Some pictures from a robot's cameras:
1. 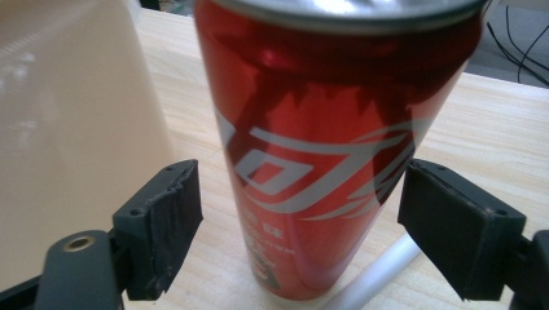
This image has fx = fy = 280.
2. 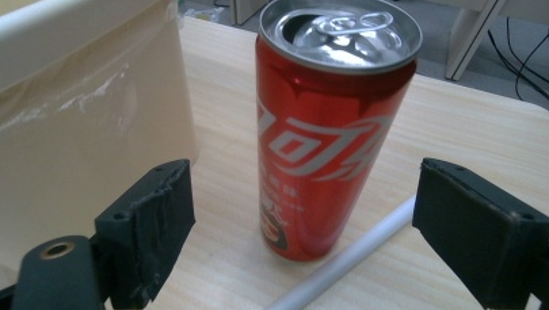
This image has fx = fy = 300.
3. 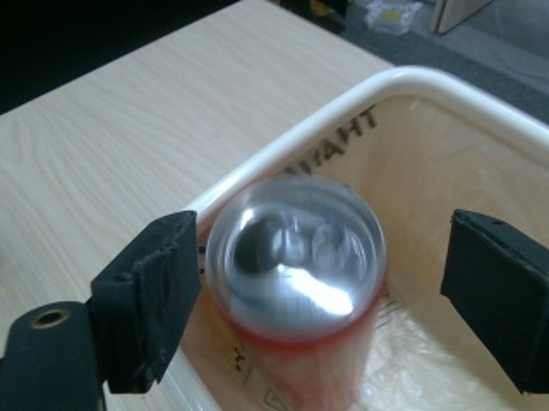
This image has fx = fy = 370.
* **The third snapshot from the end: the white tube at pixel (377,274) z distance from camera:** 15cm.
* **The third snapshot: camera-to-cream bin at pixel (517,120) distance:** 14cm.
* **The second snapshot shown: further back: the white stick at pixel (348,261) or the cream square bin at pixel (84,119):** The white stick.
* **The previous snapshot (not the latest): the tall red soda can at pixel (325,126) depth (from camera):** 10cm.
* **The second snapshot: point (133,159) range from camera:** 17cm.
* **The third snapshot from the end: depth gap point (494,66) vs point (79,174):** 130cm.
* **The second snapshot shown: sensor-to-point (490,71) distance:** 152cm.
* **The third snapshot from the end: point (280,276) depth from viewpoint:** 12cm.
